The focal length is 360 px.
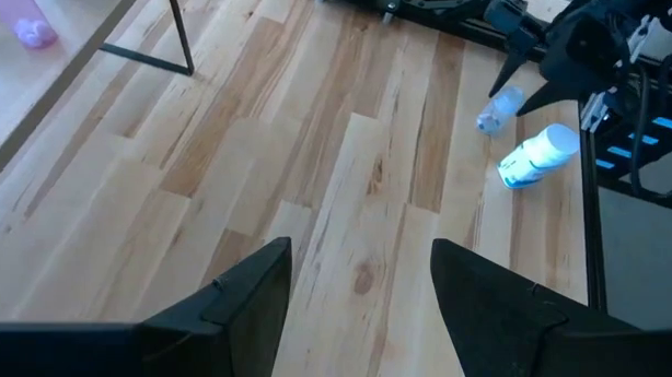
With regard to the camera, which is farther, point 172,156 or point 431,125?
point 431,125

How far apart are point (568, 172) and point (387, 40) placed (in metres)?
0.304

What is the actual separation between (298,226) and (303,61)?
0.232 metres

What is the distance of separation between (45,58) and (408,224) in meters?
0.345

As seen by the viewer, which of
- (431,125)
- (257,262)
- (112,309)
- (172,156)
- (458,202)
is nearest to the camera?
(257,262)

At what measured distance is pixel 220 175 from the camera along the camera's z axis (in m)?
0.386

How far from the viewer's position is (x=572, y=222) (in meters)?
0.426

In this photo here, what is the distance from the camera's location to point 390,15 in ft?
1.722

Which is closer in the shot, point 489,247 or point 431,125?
point 489,247

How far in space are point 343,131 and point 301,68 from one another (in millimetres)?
110

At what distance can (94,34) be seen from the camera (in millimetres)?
263

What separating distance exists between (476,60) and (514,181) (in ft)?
0.680

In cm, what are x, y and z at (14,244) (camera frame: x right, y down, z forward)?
(-29.9, 5.2, 32.6)

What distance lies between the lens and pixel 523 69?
0.531m

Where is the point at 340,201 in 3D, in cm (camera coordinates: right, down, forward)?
(0.5, 1.5, 39.4)

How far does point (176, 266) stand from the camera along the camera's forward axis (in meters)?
0.339

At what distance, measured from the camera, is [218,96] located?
16.95 inches

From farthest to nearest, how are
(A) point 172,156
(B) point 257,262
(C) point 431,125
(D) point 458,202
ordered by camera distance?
(C) point 431,125
(D) point 458,202
(A) point 172,156
(B) point 257,262

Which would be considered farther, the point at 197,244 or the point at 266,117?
the point at 266,117

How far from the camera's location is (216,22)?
48.2 centimetres

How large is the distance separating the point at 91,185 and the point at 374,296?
311 mm

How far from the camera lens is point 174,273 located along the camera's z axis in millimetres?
336

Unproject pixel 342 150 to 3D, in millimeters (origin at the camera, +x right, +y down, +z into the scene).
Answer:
(7, -45, 423)
